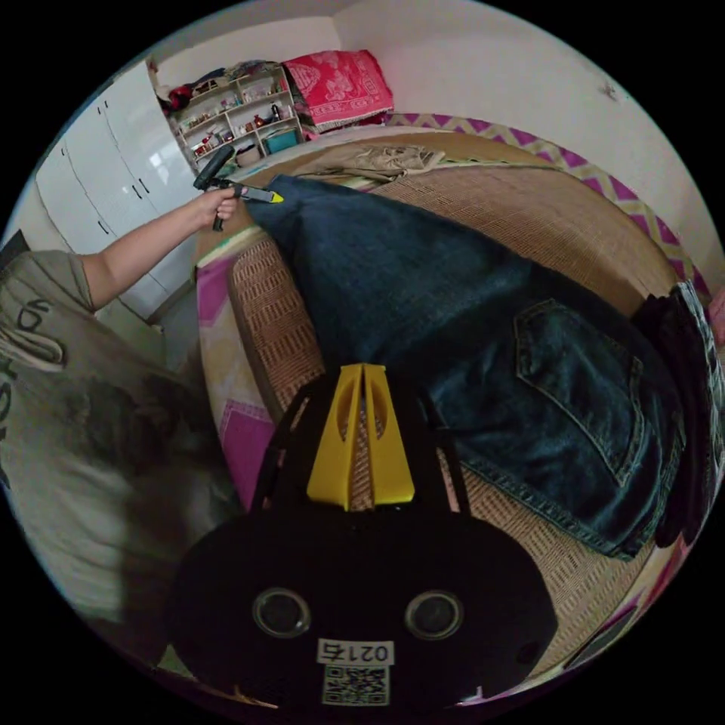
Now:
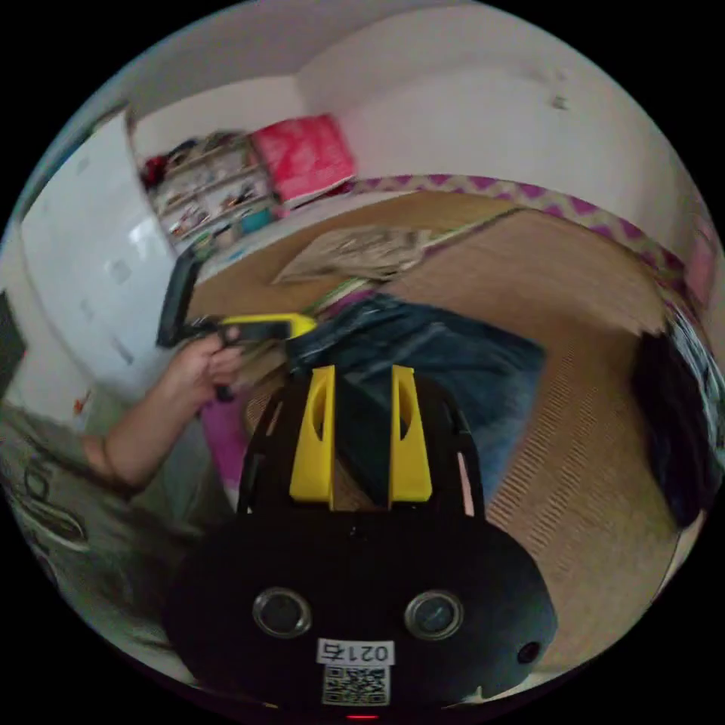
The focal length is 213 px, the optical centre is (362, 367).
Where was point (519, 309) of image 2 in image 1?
[517, 221]
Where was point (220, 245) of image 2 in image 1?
[243, 162]
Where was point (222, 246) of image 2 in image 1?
[245, 163]
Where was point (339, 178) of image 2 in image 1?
[374, 108]
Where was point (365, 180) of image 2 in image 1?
[402, 114]
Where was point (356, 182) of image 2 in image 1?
[392, 114]
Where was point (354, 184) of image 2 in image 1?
[390, 116]
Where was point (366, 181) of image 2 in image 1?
[403, 115]
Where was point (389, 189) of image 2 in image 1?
[426, 125]
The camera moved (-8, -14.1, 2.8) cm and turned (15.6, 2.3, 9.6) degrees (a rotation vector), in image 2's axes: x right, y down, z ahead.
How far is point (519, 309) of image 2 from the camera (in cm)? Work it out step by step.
Same point in image 1: (517, 221)
Lens distortion: too large to triangulate
Depth by eye: about 40.1 cm
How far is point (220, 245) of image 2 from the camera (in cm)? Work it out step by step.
Same point in image 1: (243, 162)
Lens distortion: too large to triangulate
Depth by eye: about 184.8 cm
